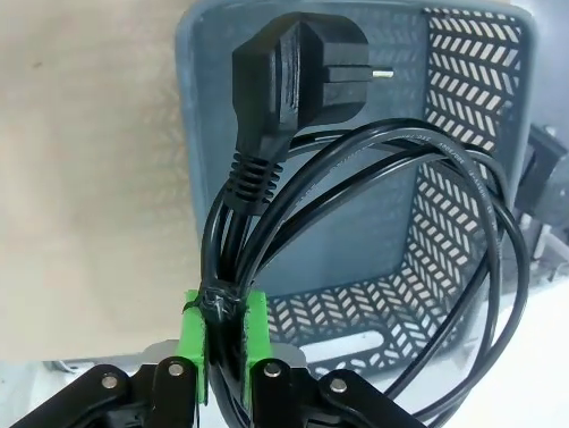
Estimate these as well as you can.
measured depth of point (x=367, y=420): 8 cm
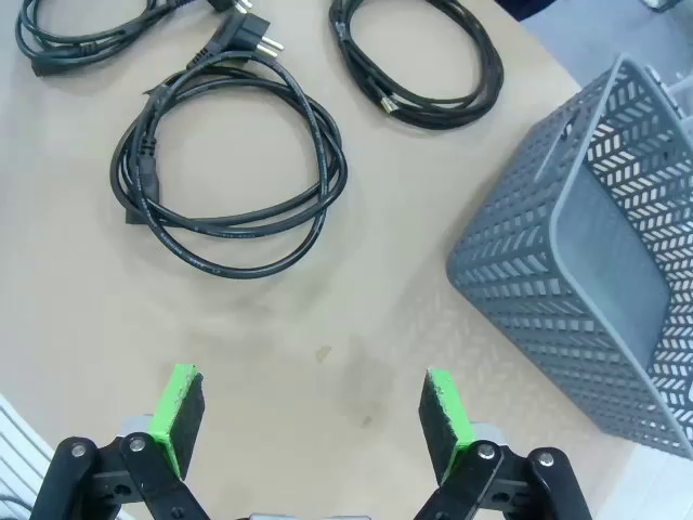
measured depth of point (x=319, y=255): 27 cm
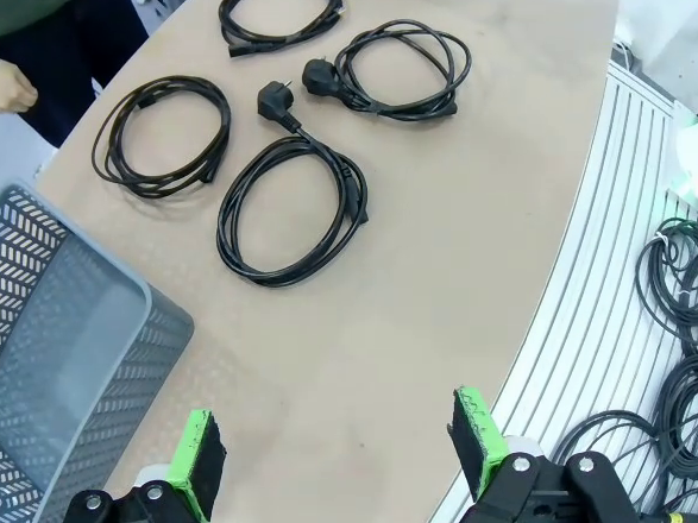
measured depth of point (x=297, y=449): 38 cm
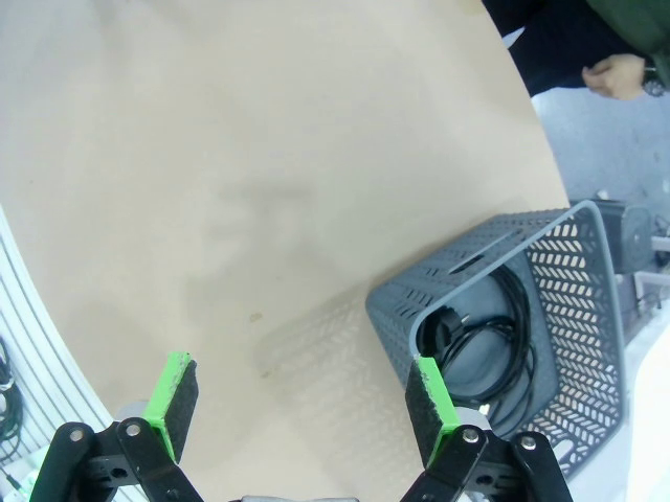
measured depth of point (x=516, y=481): 8 cm
